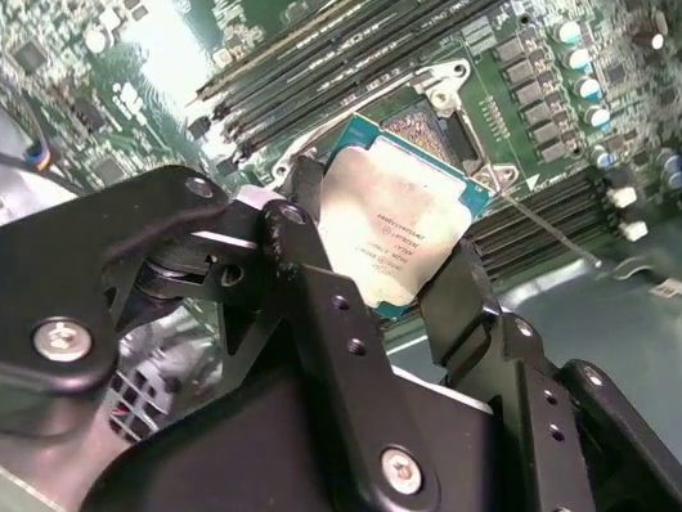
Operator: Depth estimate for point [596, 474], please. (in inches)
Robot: 3.9 inches
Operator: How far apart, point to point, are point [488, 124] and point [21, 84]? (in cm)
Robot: 21.6 centimetres
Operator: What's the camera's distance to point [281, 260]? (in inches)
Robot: 3.8 inches
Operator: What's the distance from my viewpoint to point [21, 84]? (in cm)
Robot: 23.3 centimetres
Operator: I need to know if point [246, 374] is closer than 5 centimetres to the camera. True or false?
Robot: false
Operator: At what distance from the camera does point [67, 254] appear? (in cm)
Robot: 7.3 centimetres
